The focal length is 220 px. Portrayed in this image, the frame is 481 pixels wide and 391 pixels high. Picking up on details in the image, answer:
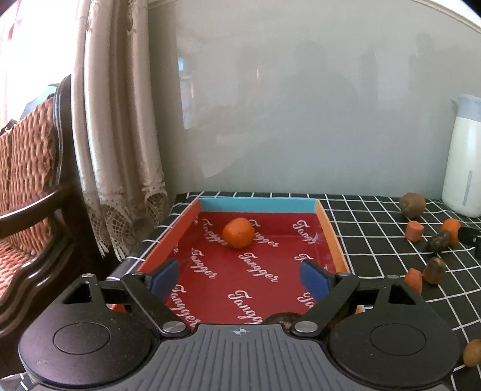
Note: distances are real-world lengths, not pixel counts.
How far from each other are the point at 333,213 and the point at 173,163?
0.397 m

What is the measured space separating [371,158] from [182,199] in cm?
44.2

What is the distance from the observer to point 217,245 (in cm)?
30.1

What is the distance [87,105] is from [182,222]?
0.362 metres

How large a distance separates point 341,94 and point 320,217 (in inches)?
12.18

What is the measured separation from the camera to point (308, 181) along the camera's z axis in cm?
49.0

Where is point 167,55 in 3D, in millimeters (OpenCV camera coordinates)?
(-182, -377, 444)

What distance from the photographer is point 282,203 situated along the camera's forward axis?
0.971 feet

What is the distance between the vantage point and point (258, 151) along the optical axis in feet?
1.614

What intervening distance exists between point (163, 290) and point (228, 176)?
440mm

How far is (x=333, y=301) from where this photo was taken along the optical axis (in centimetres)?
7.4

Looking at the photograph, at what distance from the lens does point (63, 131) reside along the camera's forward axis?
17.36 inches

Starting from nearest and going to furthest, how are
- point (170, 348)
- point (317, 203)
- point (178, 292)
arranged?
point (170, 348), point (178, 292), point (317, 203)

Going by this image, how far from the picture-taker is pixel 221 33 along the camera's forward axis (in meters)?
0.401

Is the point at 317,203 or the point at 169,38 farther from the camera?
the point at 169,38

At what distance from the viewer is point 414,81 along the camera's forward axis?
33.8 centimetres

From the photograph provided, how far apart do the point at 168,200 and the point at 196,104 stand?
0.825 ft

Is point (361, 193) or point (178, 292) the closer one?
point (178, 292)

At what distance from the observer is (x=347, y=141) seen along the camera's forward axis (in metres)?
0.438

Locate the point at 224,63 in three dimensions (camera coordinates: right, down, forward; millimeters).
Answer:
(-36, -324, 431)

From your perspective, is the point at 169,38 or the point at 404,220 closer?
the point at 404,220

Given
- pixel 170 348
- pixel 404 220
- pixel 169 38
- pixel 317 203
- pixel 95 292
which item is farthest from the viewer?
pixel 169 38

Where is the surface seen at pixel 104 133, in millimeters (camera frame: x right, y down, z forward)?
(-293, -162, 401)
